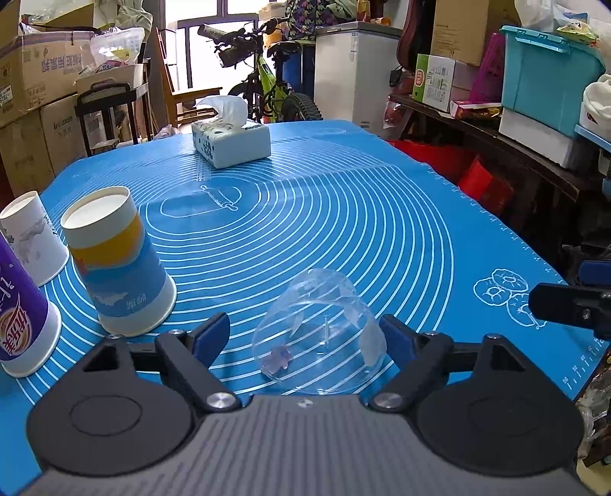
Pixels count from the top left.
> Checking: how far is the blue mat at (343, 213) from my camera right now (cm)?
Depth: 29.3 centimeters.
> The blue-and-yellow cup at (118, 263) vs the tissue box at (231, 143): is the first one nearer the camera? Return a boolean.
true
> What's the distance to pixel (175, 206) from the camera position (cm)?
Depth: 30.1 centimeters.
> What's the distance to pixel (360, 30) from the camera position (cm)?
106.8 centimeters, roughly.
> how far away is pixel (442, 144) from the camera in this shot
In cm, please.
The depth is 104.1 centimeters.
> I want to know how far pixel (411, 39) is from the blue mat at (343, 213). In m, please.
Straight line: 1.186 meters.
